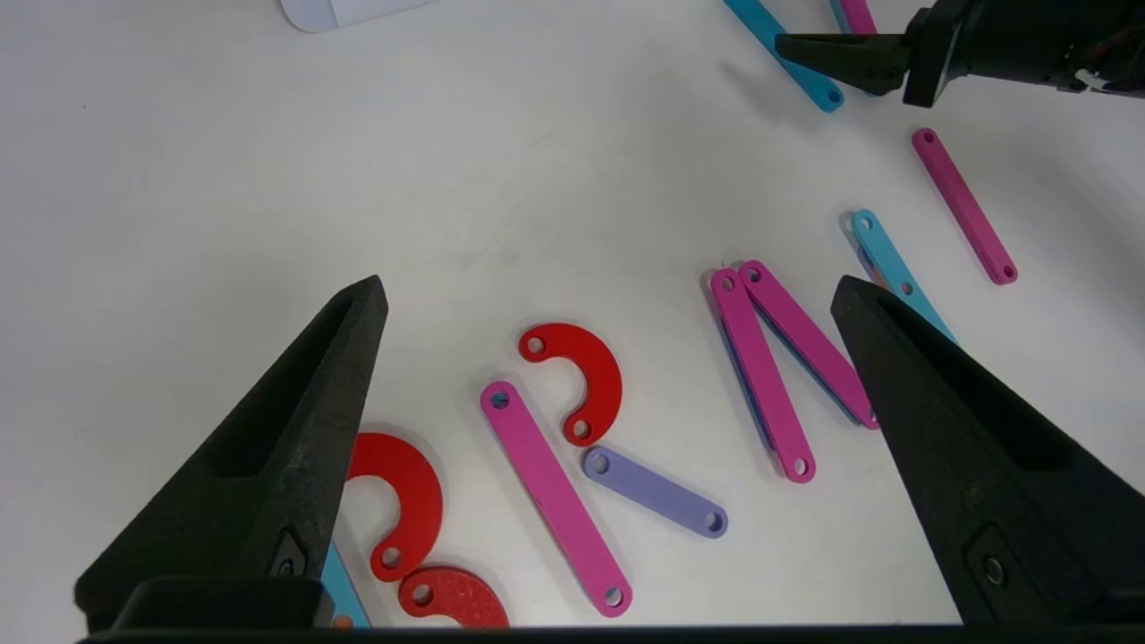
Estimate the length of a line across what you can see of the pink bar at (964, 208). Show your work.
Physical size ≈ 12.5 cm
Endpoints: (918, 130), (1009, 283)
Size in pixels = sqrt((1009 - 918)^2 + (283 - 130)^2) = 178 px
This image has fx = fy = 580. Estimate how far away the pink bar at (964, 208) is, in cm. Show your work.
Distance = focal length * physical size / size in pixels = 580 * 12.5 / 178 = 40.7 cm
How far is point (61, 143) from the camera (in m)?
0.28
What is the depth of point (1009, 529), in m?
0.07
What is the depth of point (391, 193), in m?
0.32
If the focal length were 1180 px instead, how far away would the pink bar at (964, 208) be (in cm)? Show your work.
Distance = focal length * physical size / size in pixels = 1180 * 12.5 / 178 = 82.9 cm
